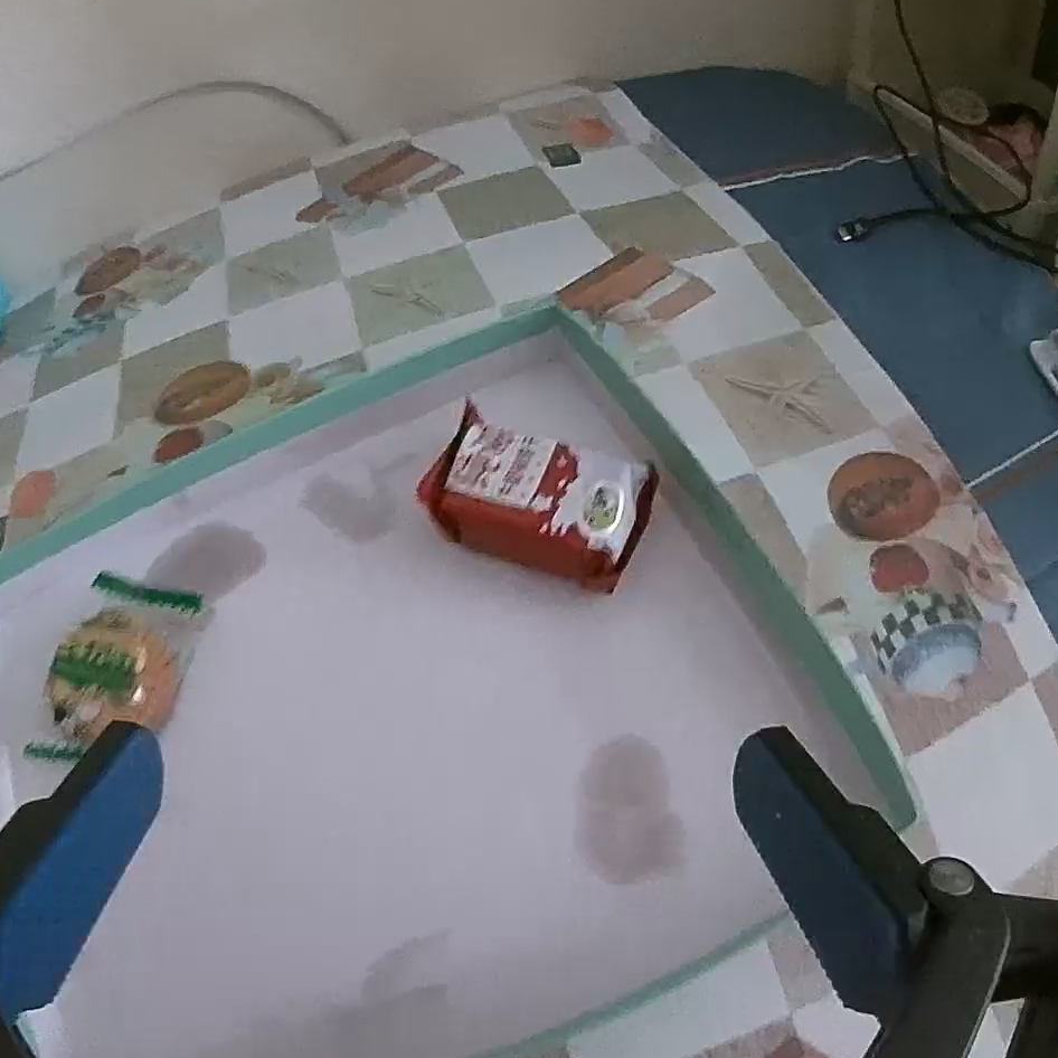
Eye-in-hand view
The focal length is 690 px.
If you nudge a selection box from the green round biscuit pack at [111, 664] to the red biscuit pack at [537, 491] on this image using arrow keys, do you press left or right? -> right
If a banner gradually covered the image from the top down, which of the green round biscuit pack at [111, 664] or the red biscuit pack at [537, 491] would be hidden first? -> the red biscuit pack
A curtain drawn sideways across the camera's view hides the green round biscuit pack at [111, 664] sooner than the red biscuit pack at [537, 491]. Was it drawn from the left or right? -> left
